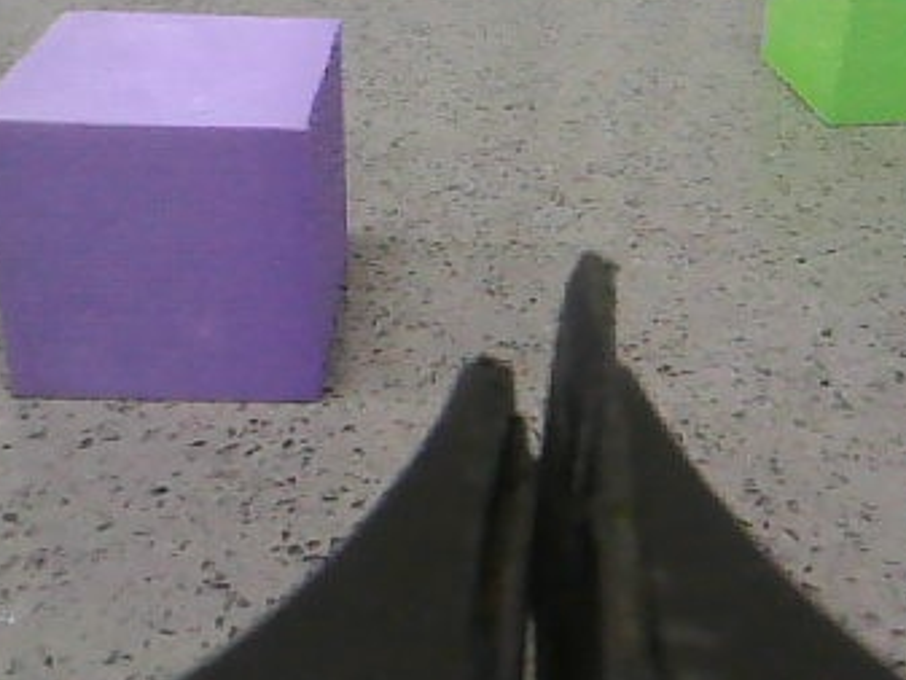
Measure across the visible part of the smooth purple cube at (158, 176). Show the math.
True size ≈ 8.2 cm
Opposite edges: (158, 14), (158, 399)
Size in pixels = 399 − 14 = 385 px
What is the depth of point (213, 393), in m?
0.260
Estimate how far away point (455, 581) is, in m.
0.081
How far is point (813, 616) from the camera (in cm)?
7.9
